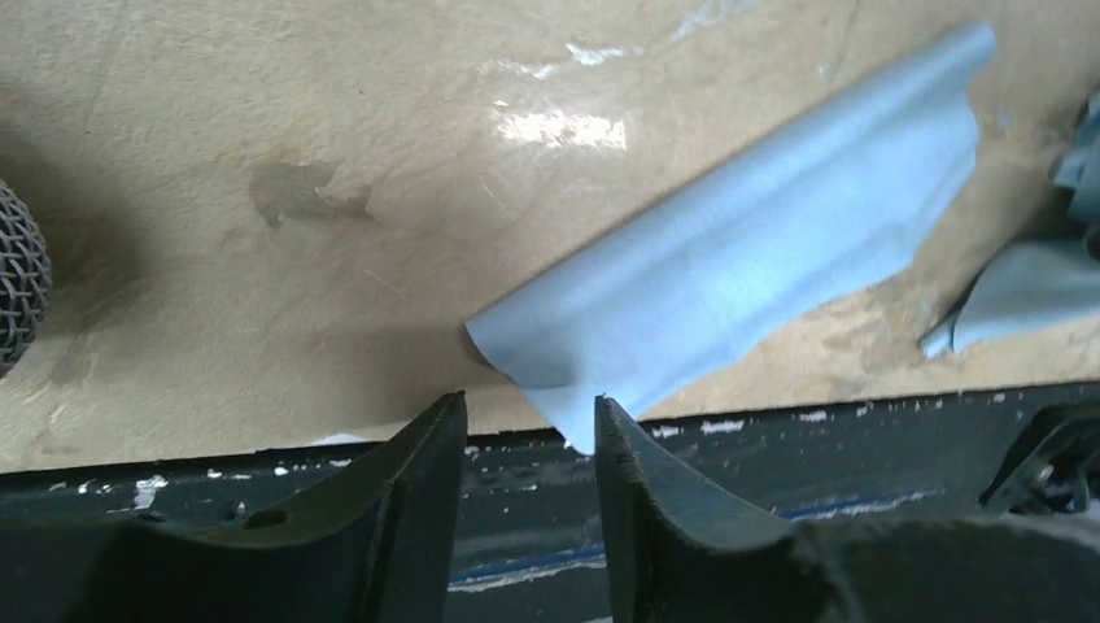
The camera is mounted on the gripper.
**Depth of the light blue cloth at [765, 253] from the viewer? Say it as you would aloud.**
one hundred fifty-three millimetres

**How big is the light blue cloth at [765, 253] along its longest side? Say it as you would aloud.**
one hundred forty-five millimetres

